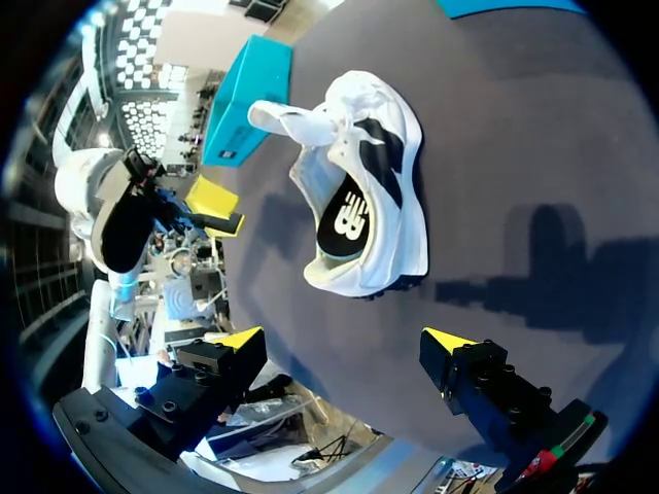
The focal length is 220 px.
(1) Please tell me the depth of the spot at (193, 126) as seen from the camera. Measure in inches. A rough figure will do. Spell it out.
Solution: Two hundred eighteen inches
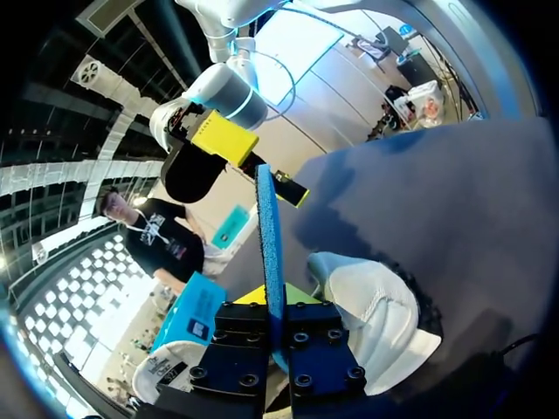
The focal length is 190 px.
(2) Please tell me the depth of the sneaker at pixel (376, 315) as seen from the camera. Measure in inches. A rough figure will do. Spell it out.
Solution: Three inches
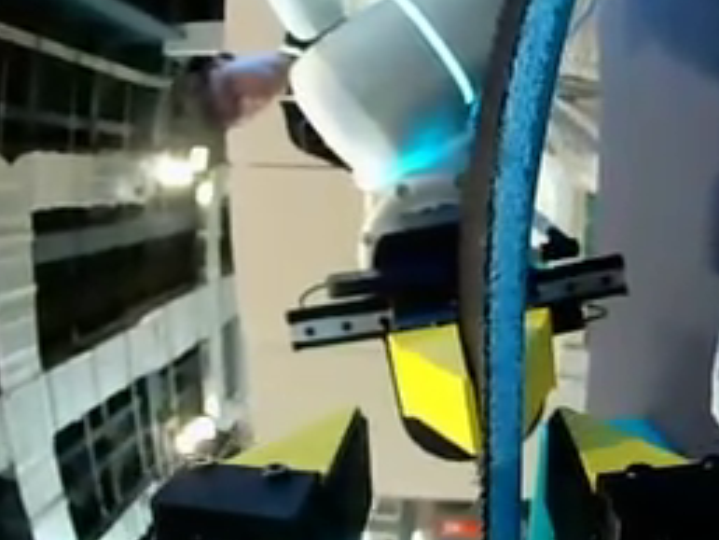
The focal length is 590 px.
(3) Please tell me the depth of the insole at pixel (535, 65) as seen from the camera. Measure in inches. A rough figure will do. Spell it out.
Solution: Three inches
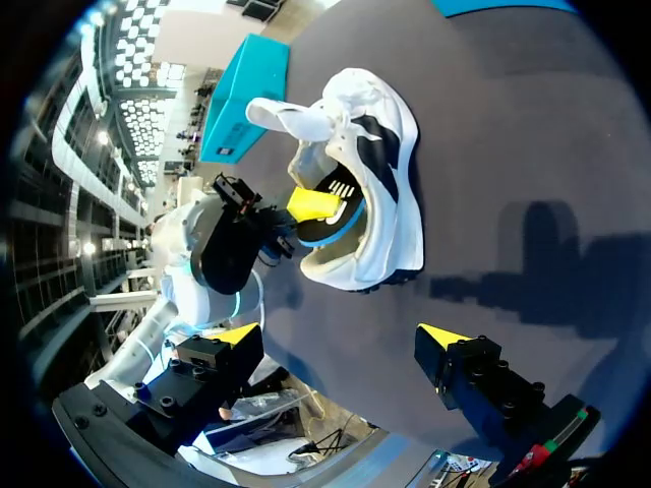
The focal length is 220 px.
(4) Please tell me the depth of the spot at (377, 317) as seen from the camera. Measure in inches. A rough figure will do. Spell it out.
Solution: Eleven inches
